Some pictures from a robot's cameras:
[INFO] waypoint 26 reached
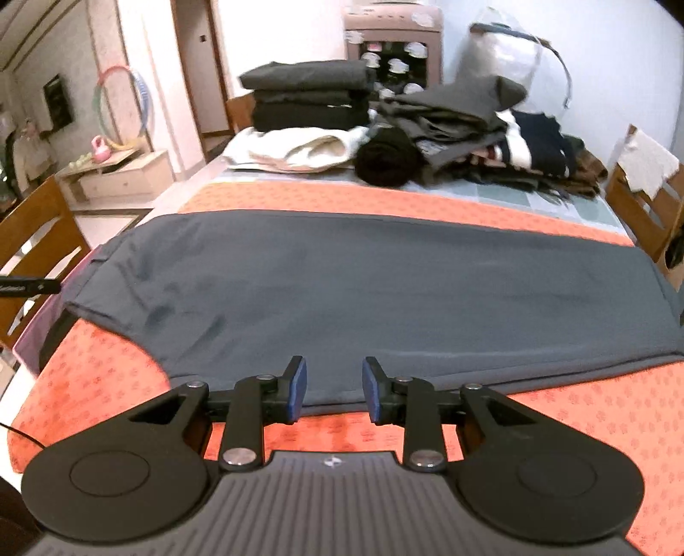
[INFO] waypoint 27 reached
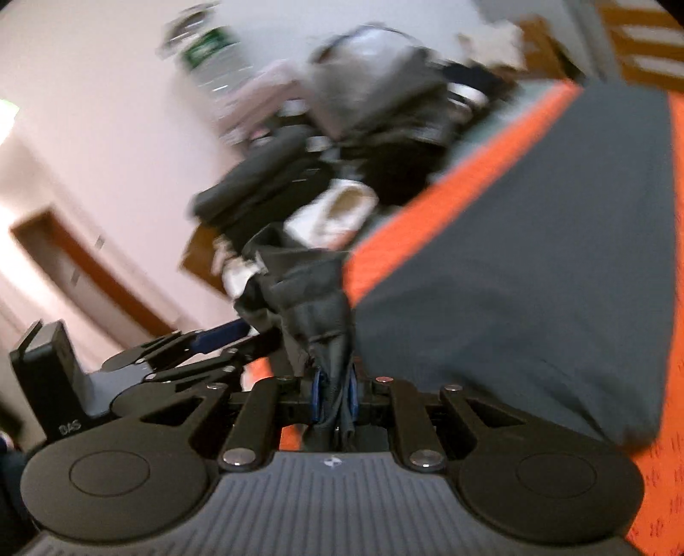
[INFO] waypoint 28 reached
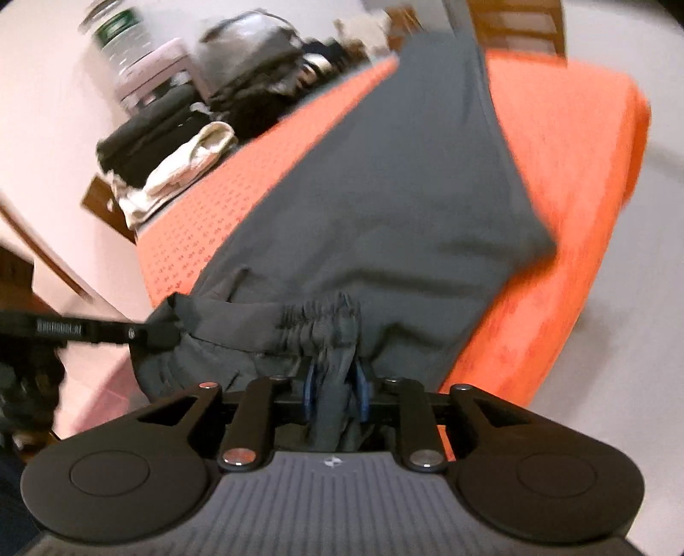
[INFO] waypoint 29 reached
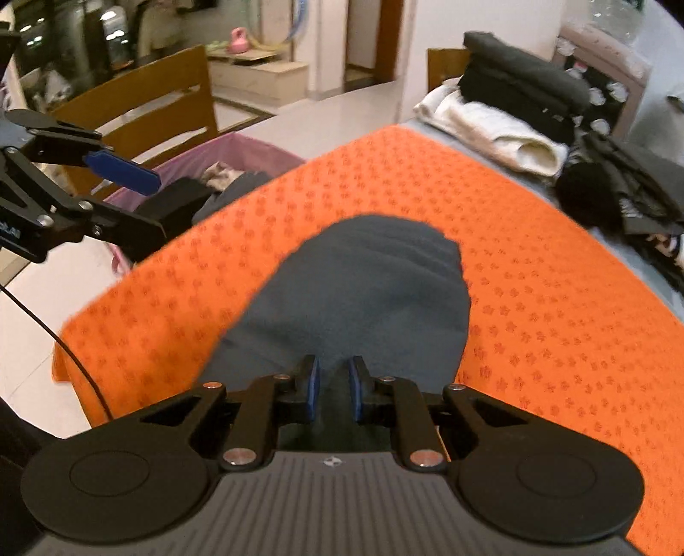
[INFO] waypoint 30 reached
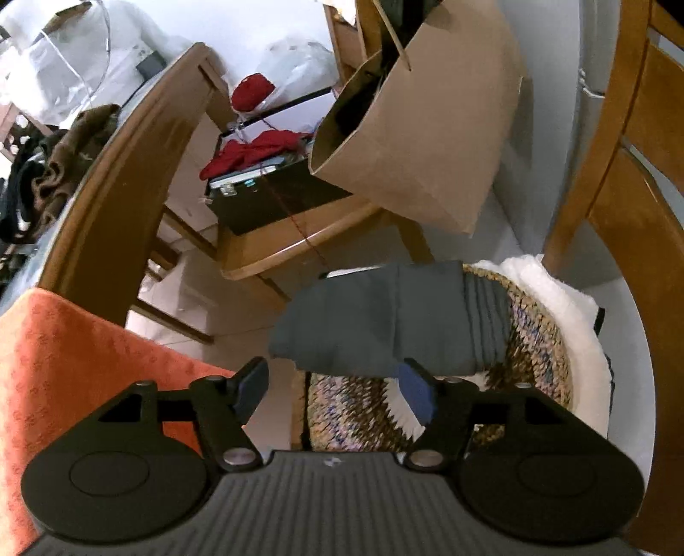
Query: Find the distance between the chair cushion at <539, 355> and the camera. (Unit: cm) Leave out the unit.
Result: 33.3
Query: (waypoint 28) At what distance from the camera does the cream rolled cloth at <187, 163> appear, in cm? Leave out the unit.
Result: 53.0
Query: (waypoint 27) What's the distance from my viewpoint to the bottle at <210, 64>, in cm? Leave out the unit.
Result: 70.2
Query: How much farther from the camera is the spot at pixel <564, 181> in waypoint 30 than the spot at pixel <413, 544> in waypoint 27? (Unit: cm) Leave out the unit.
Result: 44.8
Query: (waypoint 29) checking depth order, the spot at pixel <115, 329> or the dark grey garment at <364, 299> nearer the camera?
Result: dark grey garment at <364, 299>
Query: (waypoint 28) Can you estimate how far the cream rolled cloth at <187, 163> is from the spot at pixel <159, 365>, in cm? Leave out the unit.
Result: 46.0
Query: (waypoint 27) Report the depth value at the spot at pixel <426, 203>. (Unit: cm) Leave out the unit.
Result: 44.2
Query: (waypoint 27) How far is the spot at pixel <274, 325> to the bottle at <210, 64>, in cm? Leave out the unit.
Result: 87.1
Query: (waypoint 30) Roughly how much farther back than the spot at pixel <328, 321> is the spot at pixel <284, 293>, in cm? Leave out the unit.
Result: 37.1
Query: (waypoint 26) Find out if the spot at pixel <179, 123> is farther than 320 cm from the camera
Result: no
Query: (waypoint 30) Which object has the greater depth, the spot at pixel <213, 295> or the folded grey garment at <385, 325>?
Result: spot at pixel <213, 295>
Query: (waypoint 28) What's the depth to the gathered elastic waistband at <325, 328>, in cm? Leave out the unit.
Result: 16.4
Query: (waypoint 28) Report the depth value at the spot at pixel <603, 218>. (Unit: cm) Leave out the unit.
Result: 20.4
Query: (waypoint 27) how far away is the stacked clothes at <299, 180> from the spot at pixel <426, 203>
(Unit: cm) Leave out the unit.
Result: 22.5
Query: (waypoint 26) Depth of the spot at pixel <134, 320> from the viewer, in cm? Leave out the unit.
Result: 30.3
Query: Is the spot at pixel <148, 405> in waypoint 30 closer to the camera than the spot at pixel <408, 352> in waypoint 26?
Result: yes
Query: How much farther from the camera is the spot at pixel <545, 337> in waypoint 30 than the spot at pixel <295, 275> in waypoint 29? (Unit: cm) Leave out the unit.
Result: 15.4
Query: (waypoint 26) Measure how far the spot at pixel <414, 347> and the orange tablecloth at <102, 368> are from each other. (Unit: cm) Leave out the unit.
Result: 33.4
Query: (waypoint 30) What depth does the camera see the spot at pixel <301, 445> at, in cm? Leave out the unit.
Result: 40.9
